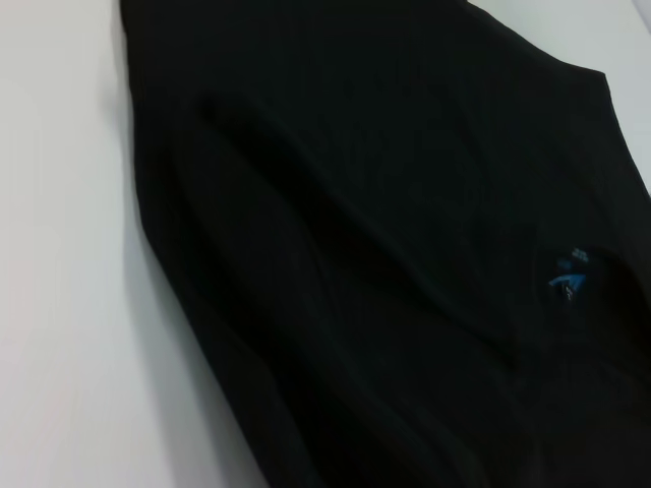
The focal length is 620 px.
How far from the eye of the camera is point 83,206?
197 millimetres

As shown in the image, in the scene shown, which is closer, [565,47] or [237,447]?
[237,447]

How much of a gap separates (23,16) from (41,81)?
1.09 inches

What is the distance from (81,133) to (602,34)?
2.414 ft

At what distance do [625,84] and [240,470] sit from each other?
2.293 ft

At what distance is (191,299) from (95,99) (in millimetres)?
80

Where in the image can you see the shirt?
(357,203)

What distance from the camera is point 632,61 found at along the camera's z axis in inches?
31.45

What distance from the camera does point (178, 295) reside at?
20.5 cm

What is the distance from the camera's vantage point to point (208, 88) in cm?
26.0

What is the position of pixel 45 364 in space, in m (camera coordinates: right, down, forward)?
(-0.073, 0.031, 0.168)

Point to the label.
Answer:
(569,280)

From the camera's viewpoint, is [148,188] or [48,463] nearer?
[48,463]

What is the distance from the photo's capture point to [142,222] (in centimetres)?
20.9

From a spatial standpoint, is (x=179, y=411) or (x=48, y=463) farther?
(x=179, y=411)

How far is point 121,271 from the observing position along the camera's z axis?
19.5 centimetres

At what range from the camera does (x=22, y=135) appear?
7.67 inches

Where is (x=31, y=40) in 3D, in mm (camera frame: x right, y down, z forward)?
(-98, -71, 214)

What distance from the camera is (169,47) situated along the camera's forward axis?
256 mm
